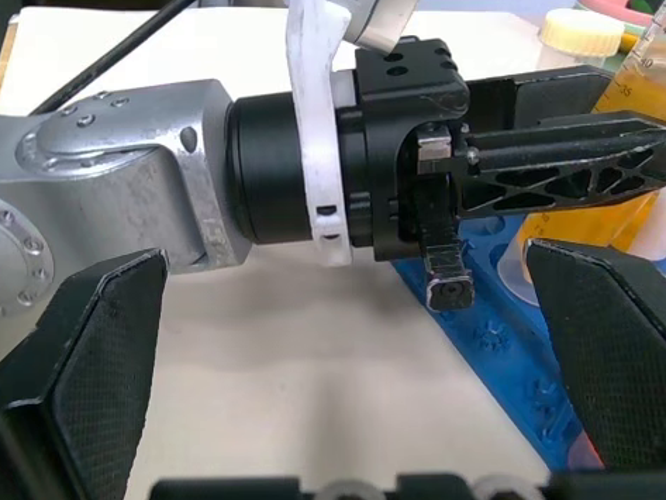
What's the depth of the surface at x=644, y=428 in this frame (centimetres)? Format: JSON
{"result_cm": 7.1}
I want to know how far the surface at x=337, y=83 is from the camera. In centimetres, please. Format: JSON
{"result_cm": 15.8}
Quick one: the surface at x=641, y=148 or the surface at x=362, y=350, which is farther out from the camera? Format: JSON
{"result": "surface at x=362, y=350"}
How far is the surface at x=362, y=350 to the surface at x=641, y=148 (centimetres)? Format: JSON
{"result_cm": 12.3}
depth of the surface at x=482, y=164
In centimetres, please. Format: JSON
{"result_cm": 15.1}
the depth at the surface at x=534, y=445 (centimetres)? Format: JSON
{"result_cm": 20.1}
So how far away from us is the surface at x=182, y=180 in this picture (centimetres)? Format: JSON
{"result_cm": 15.5}
Estimate how far the surface at x=337, y=83 lies from the surface at x=182, y=180 in the physical scene. In centimetres, please. Format: JSON
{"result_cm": 5.1}
